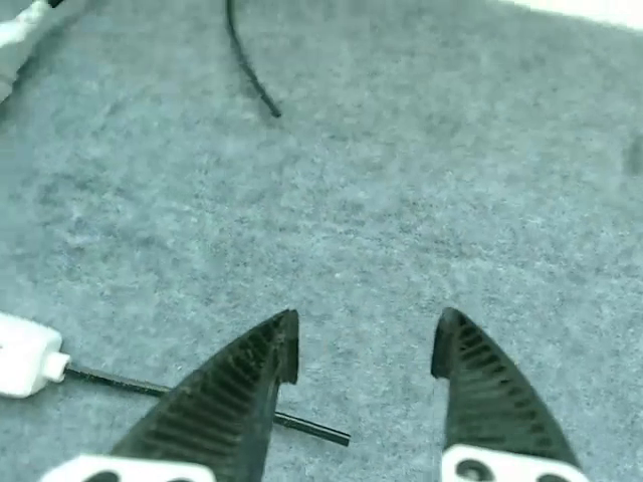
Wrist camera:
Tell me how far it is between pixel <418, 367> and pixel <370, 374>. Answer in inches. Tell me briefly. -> 0.9 in
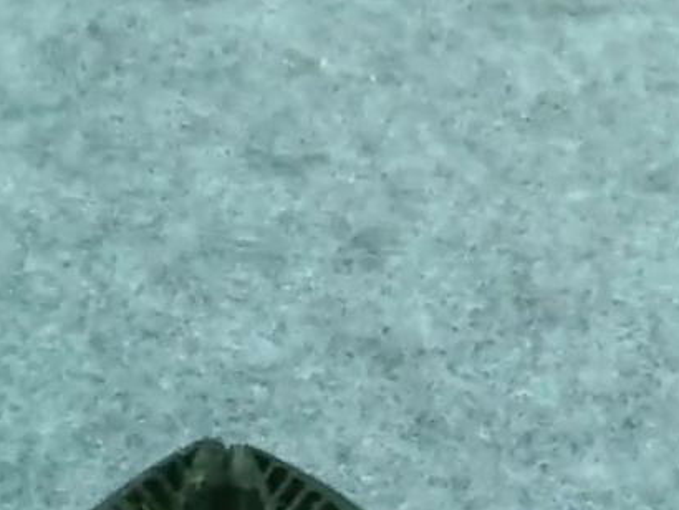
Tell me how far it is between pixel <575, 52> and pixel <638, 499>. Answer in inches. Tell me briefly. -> 3.5 in
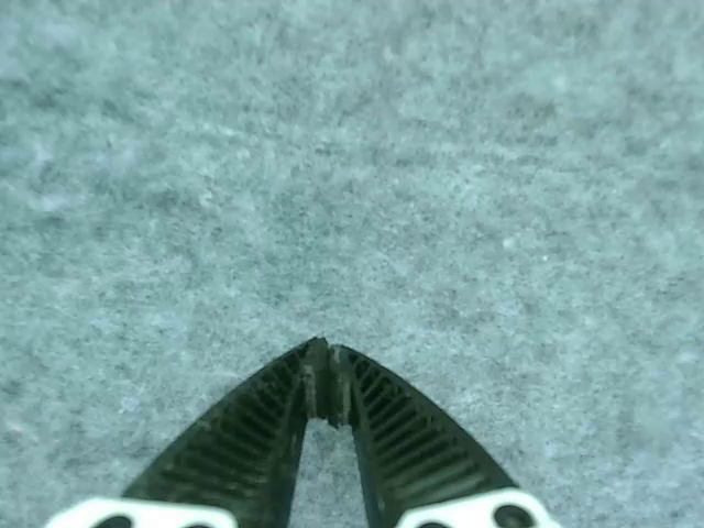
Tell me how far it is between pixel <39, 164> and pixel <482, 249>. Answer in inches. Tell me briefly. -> 4.6 in
